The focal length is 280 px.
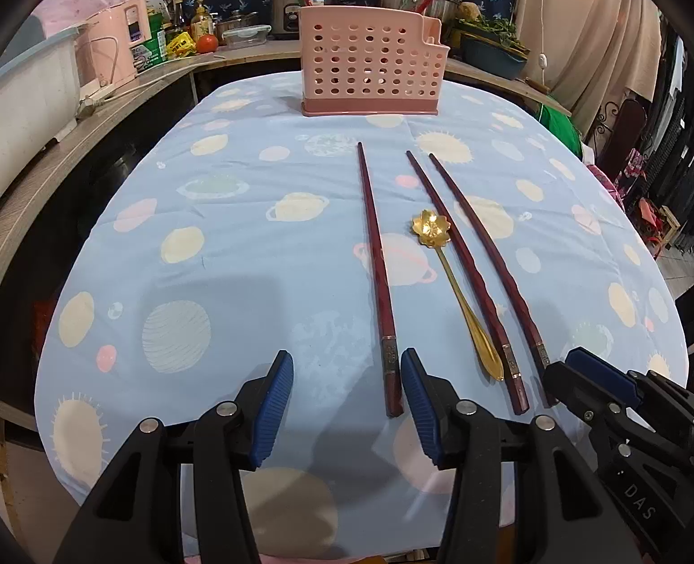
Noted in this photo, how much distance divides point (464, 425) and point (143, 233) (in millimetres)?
239

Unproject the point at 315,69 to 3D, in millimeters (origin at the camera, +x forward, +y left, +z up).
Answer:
(246, 36, 243)

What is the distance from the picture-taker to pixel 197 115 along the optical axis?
1.039 ft

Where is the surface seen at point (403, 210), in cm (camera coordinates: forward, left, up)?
(19.6, -4.2, 5.2)

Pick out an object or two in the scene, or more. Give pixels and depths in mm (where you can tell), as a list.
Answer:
- gold flower-bowl spoon [452,282]: 161 mm
- pink perforated utensil holder [369,63]: 244 mm
- pink appliance [109,48]
- blue planet-print tablecloth [236,260]: 164 mm
- wooden counter [120,103]

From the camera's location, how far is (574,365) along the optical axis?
0.118 m

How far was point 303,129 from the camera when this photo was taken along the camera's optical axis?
268 millimetres

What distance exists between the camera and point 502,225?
0.195 m

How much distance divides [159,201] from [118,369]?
151 mm

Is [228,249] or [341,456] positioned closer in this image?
[341,456]

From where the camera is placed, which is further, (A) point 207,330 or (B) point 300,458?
(A) point 207,330

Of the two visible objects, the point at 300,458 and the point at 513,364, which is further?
the point at 513,364

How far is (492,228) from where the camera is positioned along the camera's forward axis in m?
0.192

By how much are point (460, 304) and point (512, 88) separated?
2.529 feet

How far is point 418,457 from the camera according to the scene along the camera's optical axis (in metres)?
0.106

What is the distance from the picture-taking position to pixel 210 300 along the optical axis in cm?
14.7

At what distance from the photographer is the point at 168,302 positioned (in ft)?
0.473

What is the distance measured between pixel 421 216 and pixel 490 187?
0.334 feet
